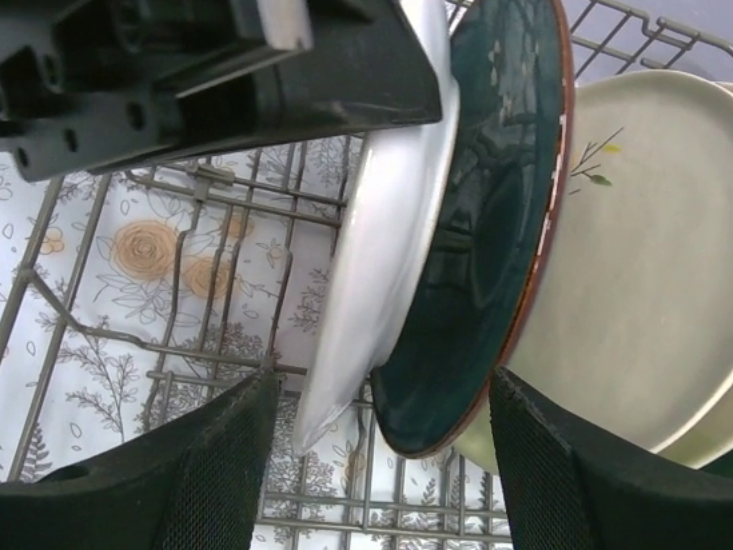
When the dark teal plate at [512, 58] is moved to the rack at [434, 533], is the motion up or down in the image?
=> Down.
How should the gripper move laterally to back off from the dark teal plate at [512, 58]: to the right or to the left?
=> Left.
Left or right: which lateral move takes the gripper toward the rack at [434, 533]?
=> Right.
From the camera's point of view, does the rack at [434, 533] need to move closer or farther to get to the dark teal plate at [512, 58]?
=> Closer.
